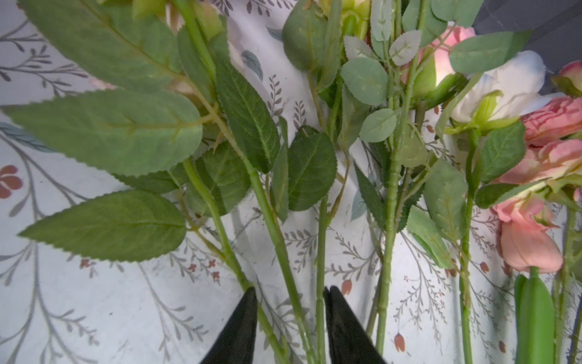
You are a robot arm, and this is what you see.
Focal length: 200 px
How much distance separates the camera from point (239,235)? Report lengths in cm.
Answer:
12.4 cm
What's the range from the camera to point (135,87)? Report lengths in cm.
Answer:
8.0 cm
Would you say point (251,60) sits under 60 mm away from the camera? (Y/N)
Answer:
N
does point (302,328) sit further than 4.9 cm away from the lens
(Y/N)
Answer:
Y
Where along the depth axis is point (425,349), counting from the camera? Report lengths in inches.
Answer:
6.0 in
